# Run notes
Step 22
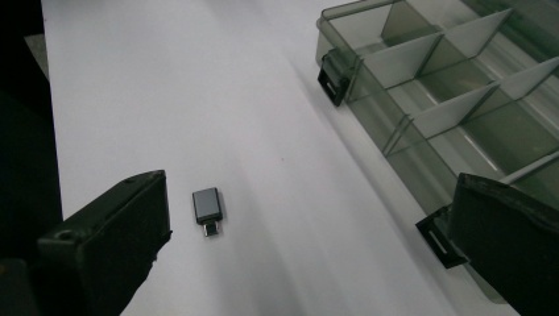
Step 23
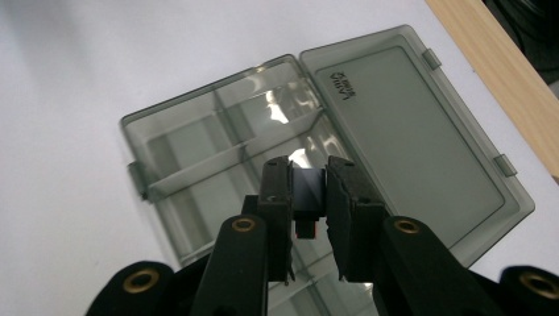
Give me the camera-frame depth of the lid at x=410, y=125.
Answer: Maybe 254 mm.
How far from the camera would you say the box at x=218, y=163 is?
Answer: About 201 mm.
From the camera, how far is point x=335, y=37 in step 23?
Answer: It's about 272 mm away.
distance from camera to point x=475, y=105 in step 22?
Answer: Looks like 176 mm.
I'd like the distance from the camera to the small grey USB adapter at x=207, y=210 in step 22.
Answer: The camera is 160 mm from the small grey USB adapter at x=207, y=210 in step 22.
